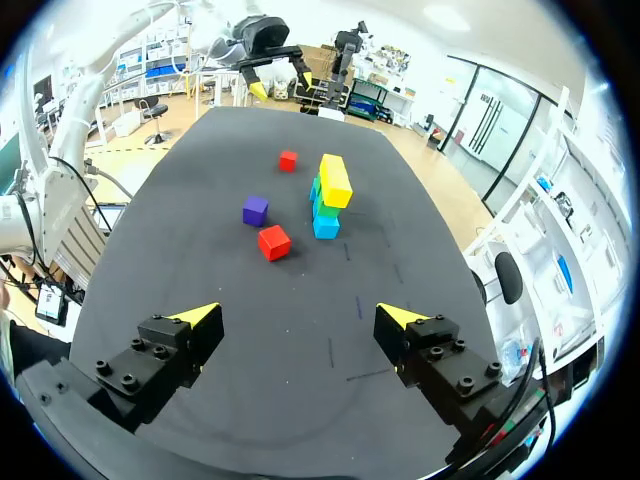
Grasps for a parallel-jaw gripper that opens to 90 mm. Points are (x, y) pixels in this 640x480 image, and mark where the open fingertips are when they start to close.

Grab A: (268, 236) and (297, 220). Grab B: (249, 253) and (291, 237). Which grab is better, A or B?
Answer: B

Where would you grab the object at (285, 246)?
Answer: [[249, 250], [298, 248]]

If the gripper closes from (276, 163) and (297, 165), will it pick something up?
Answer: Yes

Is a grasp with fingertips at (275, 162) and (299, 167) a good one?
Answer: Yes

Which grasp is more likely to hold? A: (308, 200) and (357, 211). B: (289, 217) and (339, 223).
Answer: A

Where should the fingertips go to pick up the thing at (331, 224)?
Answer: [[305, 182], [355, 194]]

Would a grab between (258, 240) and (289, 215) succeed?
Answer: No

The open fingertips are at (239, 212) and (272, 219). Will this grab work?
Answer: Yes

